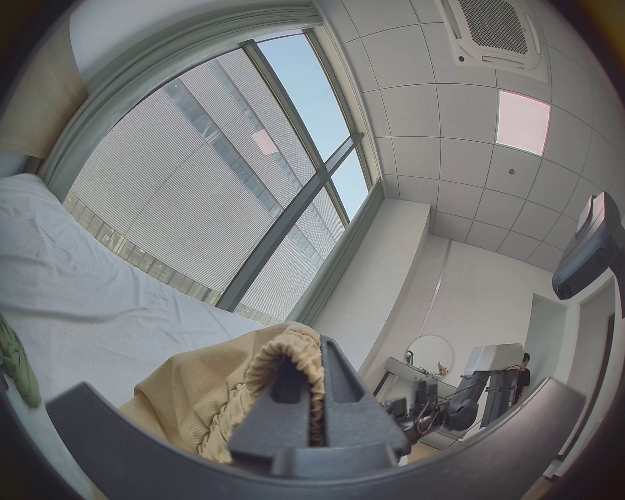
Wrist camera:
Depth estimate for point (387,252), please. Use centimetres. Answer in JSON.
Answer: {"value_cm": 216.0}
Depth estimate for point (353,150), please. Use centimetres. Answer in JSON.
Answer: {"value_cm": 208.2}
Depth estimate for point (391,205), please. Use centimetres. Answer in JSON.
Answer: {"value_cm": 254.6}
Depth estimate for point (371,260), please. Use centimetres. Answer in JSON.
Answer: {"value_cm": 219.5}
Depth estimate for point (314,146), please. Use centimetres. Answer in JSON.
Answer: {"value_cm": 153.6}
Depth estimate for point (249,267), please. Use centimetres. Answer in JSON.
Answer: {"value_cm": 137.0}
